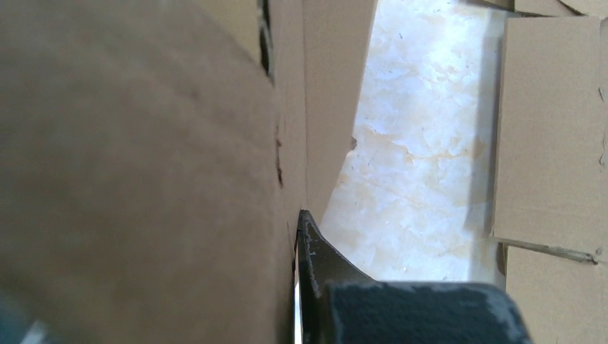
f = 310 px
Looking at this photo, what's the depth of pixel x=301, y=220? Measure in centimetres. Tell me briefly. Approximately 12.5 centimetres.
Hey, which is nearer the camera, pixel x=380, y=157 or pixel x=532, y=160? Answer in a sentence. The nearer one is pixel x=532, y=160.
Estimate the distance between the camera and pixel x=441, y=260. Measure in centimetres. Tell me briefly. 23.5 centimetres.
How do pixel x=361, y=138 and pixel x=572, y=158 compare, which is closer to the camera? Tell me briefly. Closer: pixel x=572, y=158
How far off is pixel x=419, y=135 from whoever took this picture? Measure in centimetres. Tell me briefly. About 26.4 centimetres from the camera.
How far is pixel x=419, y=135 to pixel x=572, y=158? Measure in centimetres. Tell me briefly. Estimated: 10.3 centimetres.
